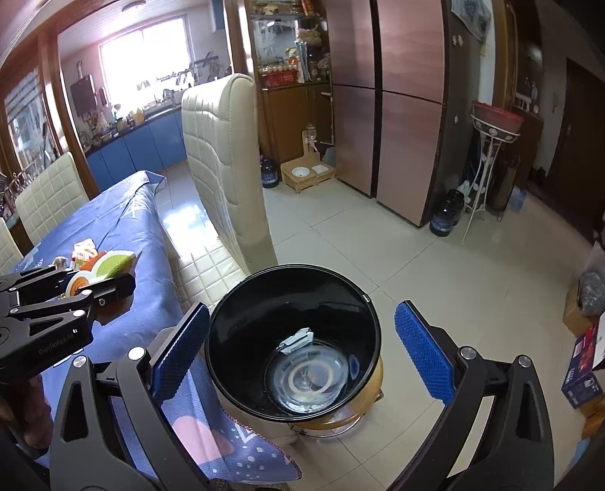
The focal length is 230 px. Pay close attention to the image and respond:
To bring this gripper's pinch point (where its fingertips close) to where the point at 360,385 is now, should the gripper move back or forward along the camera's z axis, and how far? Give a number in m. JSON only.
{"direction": "forward", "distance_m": 0.078}

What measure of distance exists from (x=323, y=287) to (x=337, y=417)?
11.31 inches

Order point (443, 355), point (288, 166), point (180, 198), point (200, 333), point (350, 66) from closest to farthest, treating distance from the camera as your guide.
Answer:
point (443, 355) < point (200, 333) < point (350, 66) < point (288, 166) < point (180, 198)

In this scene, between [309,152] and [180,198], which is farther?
[180,198]

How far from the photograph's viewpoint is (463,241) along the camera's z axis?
4.040ft

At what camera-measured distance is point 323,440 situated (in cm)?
61.7

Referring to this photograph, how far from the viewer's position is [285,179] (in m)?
1.871

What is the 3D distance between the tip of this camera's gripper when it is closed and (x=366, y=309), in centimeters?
17.8

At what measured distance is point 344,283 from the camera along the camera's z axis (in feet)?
1.025

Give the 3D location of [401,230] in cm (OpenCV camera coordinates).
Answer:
(62.5, -7.8, 137.1)

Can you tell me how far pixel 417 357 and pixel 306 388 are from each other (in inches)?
15.37

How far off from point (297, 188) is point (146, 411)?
1.792 metres

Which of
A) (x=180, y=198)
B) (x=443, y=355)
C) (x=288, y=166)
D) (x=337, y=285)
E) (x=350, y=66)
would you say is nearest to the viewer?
(x=443, y=355)

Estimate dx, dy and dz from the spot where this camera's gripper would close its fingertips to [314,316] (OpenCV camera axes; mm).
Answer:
(22, 96, 274)

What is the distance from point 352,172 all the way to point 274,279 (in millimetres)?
1491

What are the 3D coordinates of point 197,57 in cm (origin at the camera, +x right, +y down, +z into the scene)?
(-150.2, -266.7, 231.9)

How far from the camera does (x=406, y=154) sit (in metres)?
1.157

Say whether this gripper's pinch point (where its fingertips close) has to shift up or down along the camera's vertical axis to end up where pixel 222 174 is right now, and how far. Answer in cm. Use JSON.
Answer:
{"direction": "up", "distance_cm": 13.7}

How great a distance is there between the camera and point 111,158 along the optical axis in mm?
2098

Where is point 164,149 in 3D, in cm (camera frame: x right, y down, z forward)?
(-180.5, -123.0, 251.6)

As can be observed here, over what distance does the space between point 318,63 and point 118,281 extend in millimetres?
2053

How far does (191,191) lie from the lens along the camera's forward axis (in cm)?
211.0

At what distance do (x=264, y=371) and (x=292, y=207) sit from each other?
1.326 metres

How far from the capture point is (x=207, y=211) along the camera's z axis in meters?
0.663

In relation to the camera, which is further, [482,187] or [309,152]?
[309,152]

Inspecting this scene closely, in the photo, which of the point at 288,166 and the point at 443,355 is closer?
the point at 443,355

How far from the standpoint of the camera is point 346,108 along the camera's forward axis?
4.452ft
